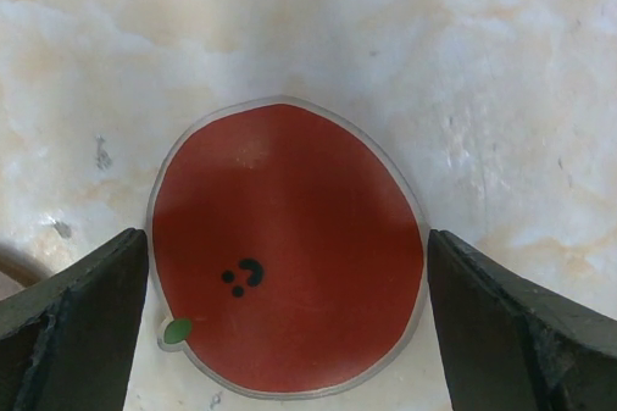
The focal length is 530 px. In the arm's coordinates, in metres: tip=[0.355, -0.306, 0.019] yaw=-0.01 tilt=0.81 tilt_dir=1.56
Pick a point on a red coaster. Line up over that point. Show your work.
Red coaster: pixel (288, 228)
Where the gripper would land: (287, 243)
Gap right in the image ≈ 0.000 m
Gap up in the image ≈ 0.005 m
Image right, in the arm's axes = (cos(yaw), sin(yaw)) = (cos(-0.01), sin(-0.01)) = (1.000, -0.010)
Image up, in the arm's axes = (-sin(yaw), cos(yaw)) = (0.010, 1.000)
Move = gap right · image right + gap up · image up = 0.000 · (1.000, -0.010) + 0.005 · (0.010, 1.000) = (0.000, 0.005) m
Target = tip + move = (0.355, -0.306) + (0.000, 0.005) = (0.355, -0.301) m
Length of the move = √(0.000² + 0.005²) = 0.005 m
Lined up already (within 0.02 m)? 0.005 < 0.02, so yes
